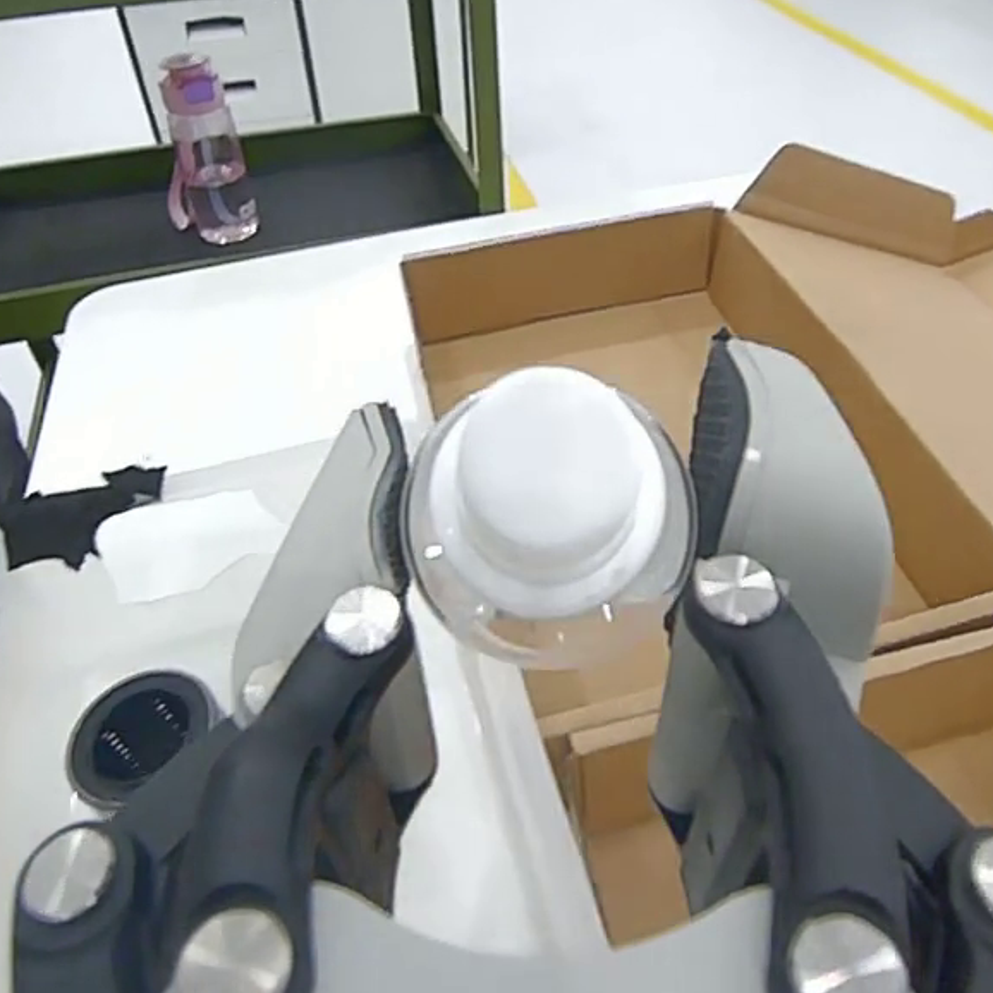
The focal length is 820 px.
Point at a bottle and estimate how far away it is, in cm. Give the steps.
Location: (213, 200)
Edge pixels: (172, 58), (221, 244)
Size in pixels = √((221 - 172)² + (244 - 58)²) = 192 px
Real size ≈ 22.2 cm
Distance = focal length × real size / size in pixels = 820 × 22.2 / 192 = 94.8 cm
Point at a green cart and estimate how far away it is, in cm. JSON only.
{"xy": [14, 244], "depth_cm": 100.3}
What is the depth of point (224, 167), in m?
0.99
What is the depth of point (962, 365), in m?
0.47
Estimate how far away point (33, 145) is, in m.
2.18
